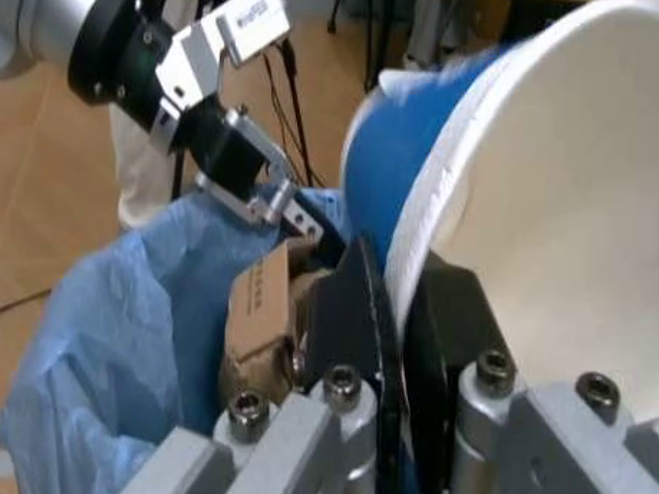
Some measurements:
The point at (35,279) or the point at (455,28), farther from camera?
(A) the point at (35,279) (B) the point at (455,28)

B

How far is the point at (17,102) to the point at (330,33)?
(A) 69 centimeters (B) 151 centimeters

B

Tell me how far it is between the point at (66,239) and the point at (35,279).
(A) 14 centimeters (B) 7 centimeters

A

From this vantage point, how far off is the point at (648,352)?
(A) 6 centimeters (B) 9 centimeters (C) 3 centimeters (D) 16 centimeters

D

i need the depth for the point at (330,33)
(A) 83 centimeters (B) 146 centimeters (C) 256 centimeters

C

